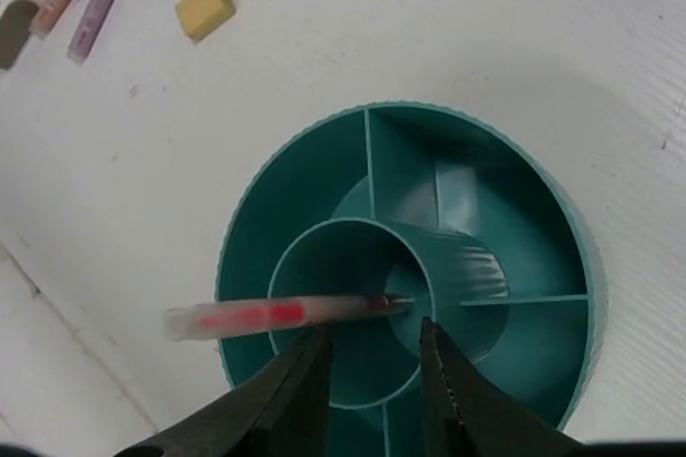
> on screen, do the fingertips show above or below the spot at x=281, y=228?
below
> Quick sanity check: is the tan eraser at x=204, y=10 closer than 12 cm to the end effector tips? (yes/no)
no
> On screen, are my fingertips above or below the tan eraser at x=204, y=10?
below
